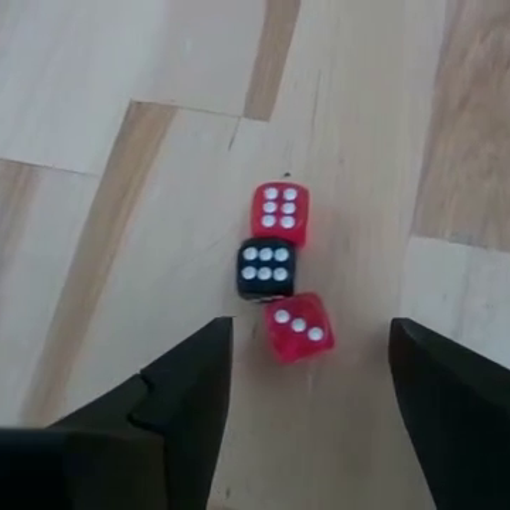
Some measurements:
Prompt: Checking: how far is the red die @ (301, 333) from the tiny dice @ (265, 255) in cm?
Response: 2.0 centimetres

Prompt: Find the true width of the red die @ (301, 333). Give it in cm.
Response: 1.4 centimetres

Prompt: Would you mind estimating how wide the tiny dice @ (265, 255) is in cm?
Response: 1.3 centimetres

